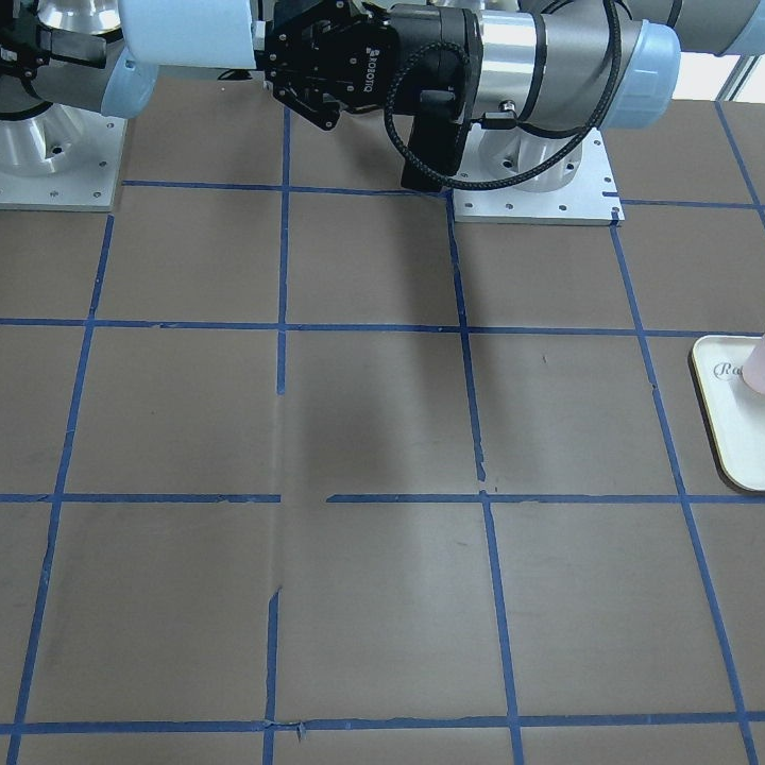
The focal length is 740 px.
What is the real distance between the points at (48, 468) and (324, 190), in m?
0.551
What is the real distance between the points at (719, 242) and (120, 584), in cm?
94.4
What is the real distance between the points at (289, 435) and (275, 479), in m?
0.062
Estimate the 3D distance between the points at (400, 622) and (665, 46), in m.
0.586
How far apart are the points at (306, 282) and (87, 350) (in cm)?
29.9
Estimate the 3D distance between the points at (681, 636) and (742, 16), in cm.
60.3
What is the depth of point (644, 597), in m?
0.814
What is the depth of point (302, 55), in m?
0.527
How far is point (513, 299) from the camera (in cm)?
101.1
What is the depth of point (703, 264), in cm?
105.0
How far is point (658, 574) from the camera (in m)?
0.828
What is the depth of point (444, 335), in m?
0.978
